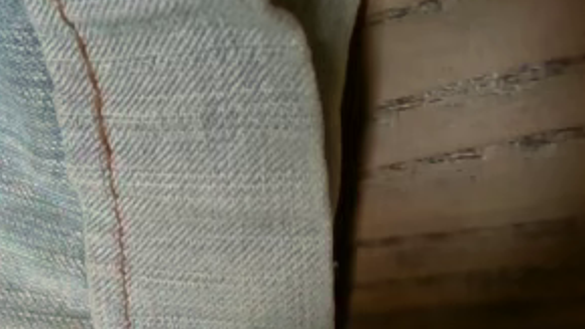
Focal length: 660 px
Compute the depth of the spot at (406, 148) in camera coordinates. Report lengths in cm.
It's about 8 centimetres away.

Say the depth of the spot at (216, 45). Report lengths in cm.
Approximately 8 centimetres.

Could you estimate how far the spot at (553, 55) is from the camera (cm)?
Estimated at 7 centimetres.

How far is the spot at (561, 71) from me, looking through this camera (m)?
It's roughly 0.07 metres from the lens.

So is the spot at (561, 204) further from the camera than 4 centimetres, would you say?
yes

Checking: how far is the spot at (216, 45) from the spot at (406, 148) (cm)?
They're about 3 centimetres apart.

